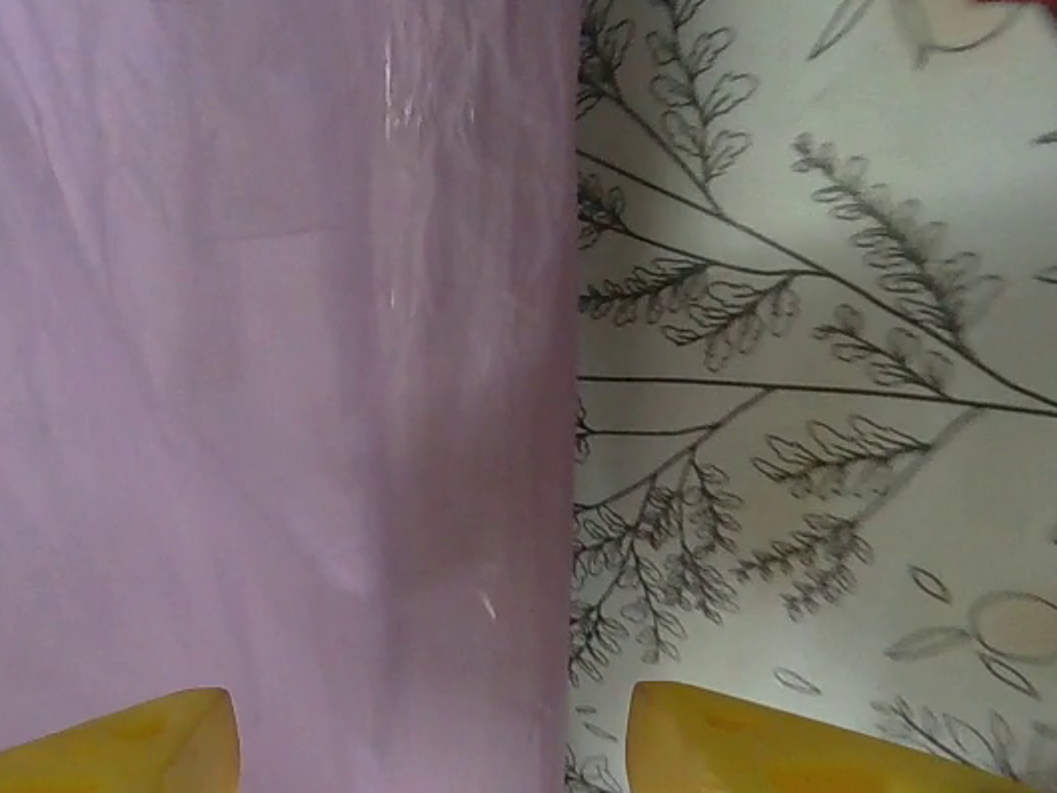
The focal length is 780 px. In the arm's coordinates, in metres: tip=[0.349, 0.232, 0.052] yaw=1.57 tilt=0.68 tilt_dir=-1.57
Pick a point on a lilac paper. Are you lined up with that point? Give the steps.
Lilac paper: pixel (184, 236)
Going straight down, the gripper lands at: (561, 595)
Error right in the picture: about -0.066 m
Error up in the picture: about 0.046 m
Picture right, in the arm's axes = (cos(yaw), sin(yaw)) = (cos(1.57), sin(1.57)) = (0.001, 1.000)
Picture up, in the arm's axes = (-sin(yaw), cos(yaw)) = (-1.000, 0.001)
Move = error right * picture right + error up * picture up = -0.066 * (0.001, 1.000) + 0.046 * (-1.000, 0.001) = (-0.046, -0.066) m
New position = tip + move = (0.349, 0.232) + (-0.046, -0.066) = (0.303, 0.166) m
Distance to move = sqrt((-0.046)^2 + (-0.066)^2) = 0.080 m
Lined up (within 0.02 m)? 0.080 >= 0.02, so no
